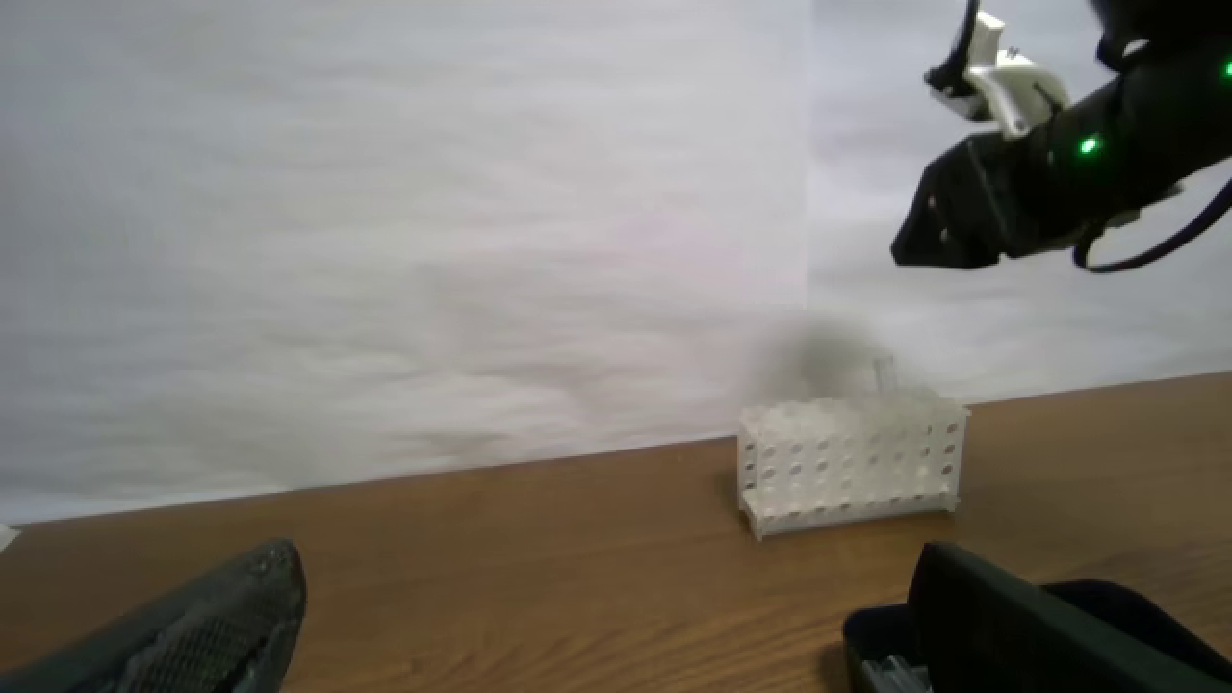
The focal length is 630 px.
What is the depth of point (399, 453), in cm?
64.8
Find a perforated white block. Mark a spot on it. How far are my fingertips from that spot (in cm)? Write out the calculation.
Where the fingertips would meet: pixel (604, 579), depth ≈ 9.6 cm
Perforated white block: pixel (849, 461), depth ≈ 50.8 cm
Forward = object depth − fingertip depth = 50.8 − 9.6 = 41.2 cm
Right of the fingertips ≈ 20.2 cm
Down from the fingertips ≈ 5.7 cm
Straight-line distance = √(forward² + right² + down²) = √(41.2² + 20.2² + 5.7²) = 46.2 cm
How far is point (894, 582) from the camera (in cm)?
45.5
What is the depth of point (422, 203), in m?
0.570
